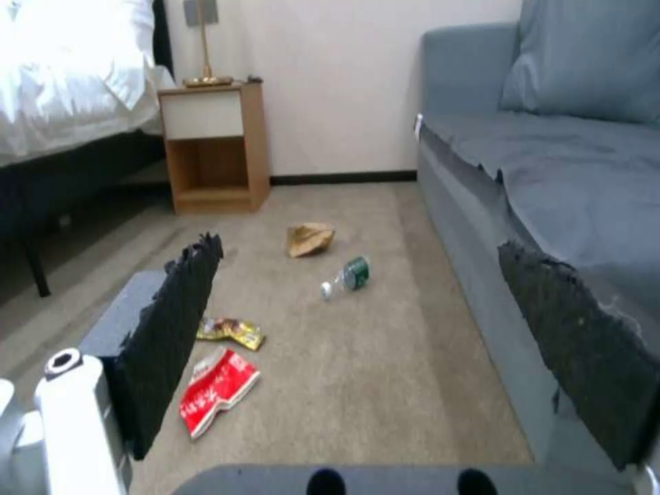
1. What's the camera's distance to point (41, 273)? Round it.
1.0 m.
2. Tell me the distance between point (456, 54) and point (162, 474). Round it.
1.6 m.
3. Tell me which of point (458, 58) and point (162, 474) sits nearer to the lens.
Point (162, 474).
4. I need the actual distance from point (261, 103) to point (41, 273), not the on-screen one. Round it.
1.1 m.
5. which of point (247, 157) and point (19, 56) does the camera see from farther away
Point (247, 157).
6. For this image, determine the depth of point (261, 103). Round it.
1.7 m.
